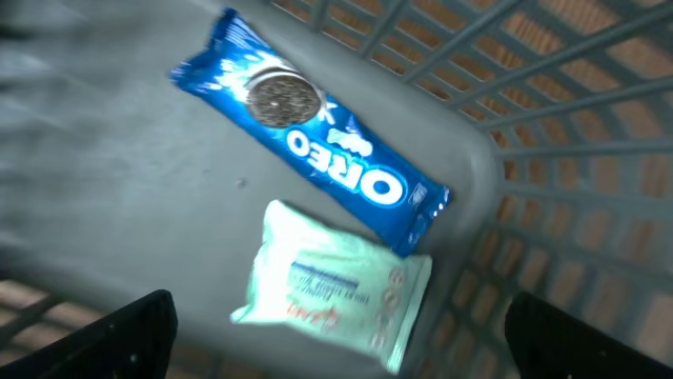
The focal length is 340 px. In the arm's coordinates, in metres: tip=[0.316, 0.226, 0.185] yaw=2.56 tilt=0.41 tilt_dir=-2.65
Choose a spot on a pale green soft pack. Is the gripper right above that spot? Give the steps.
Pale green soft pack: at (332, 287)
Where the gripper would land: (296, 218)
Error right in the picture: about 0.023 m
Error up in the picture: about -0.046 m
Picture right, in the arm's axes = (cos(yaw), sin(yaw)) = (cos(2.56), sin(2.56)) = (-0.836, 0.549)
Picture up, in the arm's axes = (-sin(yaw), cos(yaw)) = (-0.549, -0.836)
Move = error right * picture right + error up * picture up = 0.023 * (-0.836, 0.549) + (-0.046) * (-0.549, -0.836) = (0.006, 0.051) m
Goal = tip + move = (0.316, 0.226) + (0.006, 0.051) = (0.322, 0.277) m
Distance to move = sqrt(0.006^2 + 0.051^2) = 0.051 m
Lined up (within 0.02 m)? 0.051 >= 0.02, so no
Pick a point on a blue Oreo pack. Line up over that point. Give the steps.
Blue Oreo pack: at (237, 75)
Where the gripper would land: (296, 218)
Error right in the picture: about -0.037 m
Error up in the picture: about 0.091 m
Picture right, in the arm's axes = (cos(yaw), sin(yaw)) = (cos(2.56), sin(2.56)) = (-0.836, 0.549)
Picture up, in the arm's axes = (-sin(yaw), cos(yaw)) = (-0.549, -0.836)
Move = error right * picture right + error up * picture up = -0.037 * (-0.836, 0.549) + 0.091 * (-0.549, -0.836) = (-0.019, -0.096) m
Goal = tip + move = (0.316, 0.226) + (-0.019, -0.096) = (0.297, 0.130) m
Distance to move = sqrt((-0.019)^2 + (-0.096)^2) = 0.098 m
Lined up to begin with (within 0.02 m)? 0.098 >= 0.02, so no
